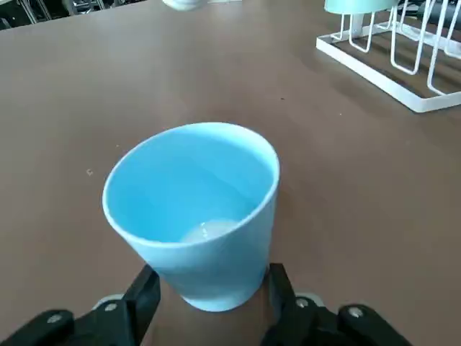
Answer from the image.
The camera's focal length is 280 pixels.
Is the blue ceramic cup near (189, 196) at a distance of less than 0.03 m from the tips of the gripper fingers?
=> nope
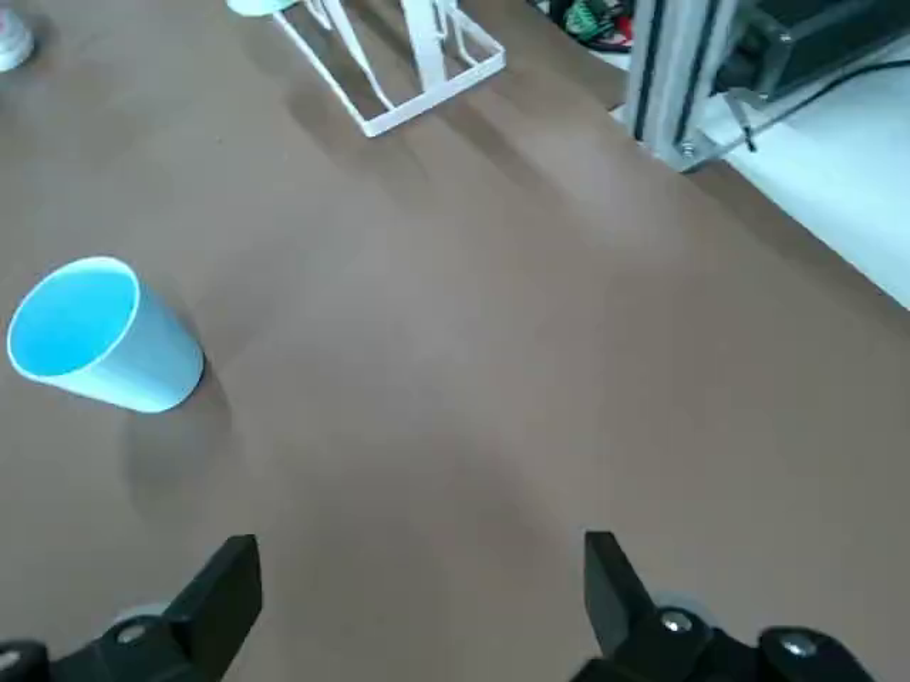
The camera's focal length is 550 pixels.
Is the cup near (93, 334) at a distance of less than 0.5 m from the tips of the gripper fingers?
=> yep
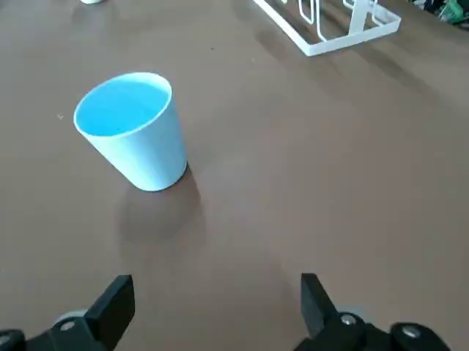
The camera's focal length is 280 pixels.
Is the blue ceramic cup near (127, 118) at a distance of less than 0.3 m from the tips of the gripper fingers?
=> yep
